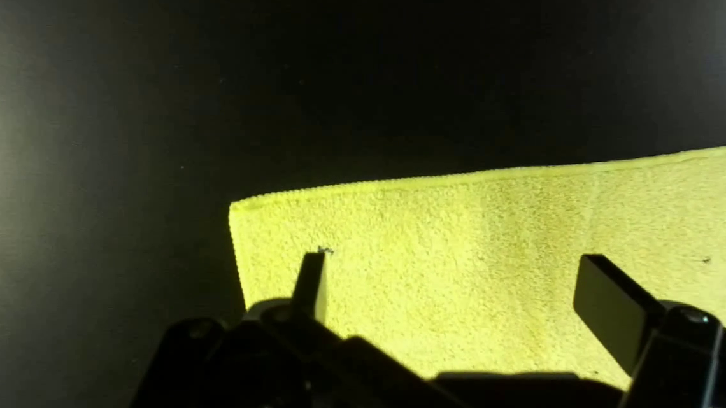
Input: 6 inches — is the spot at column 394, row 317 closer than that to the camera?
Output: No.
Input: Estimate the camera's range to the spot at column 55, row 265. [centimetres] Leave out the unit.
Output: 23
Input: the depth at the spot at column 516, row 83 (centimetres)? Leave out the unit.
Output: 26
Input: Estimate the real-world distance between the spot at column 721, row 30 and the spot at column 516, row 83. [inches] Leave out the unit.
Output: 5
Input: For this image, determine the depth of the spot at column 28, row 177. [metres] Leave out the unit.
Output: 0.22
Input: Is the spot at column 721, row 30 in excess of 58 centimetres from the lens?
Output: No.
